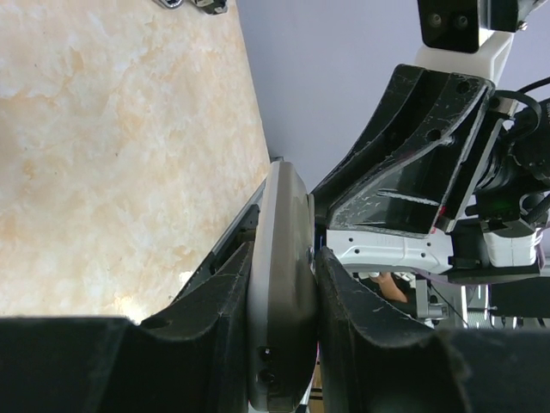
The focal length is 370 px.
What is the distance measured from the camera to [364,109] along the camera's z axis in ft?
2.519

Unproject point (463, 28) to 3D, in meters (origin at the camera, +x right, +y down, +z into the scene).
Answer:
(0.115, -0.108, 0.222)

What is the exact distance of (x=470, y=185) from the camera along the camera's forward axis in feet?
0.757

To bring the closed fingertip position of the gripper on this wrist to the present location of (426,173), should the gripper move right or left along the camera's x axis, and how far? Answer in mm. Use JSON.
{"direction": "right", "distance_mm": 92}

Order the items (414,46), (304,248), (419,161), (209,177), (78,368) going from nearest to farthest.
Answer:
(78,368)
(304,248)
(419,161)
(209,177)
(414,46)

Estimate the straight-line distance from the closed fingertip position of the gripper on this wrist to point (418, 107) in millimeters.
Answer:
147

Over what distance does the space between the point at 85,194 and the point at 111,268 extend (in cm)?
7.6

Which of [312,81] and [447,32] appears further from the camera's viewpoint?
[312,81]

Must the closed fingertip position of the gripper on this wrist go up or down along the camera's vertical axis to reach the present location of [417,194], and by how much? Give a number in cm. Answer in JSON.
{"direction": "up", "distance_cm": 2.7}

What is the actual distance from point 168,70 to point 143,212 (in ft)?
0.616

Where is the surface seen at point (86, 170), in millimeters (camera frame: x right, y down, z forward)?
(-171, -32, 340)

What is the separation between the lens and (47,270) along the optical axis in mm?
299

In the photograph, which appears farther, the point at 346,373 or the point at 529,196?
the point at 529,196

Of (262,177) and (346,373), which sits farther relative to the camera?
(262,177)

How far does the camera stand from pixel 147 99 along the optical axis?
1.402ft

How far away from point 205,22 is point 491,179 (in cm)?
47.6

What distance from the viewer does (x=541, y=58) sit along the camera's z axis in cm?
63.4

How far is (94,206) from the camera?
0.348 meters

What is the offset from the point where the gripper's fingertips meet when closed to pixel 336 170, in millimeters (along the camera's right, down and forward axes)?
(32, -40, 69)

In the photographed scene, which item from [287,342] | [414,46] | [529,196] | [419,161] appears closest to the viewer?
[287,342]

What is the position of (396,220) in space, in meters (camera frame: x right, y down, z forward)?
(0.077, 0.009, 0.234)

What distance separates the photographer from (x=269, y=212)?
0.450 feet

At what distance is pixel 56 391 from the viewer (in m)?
0.030

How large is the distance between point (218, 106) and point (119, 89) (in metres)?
0.223

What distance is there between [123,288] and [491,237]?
0.358 m

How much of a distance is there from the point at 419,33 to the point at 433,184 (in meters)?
0.561

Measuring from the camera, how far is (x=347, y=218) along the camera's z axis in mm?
204
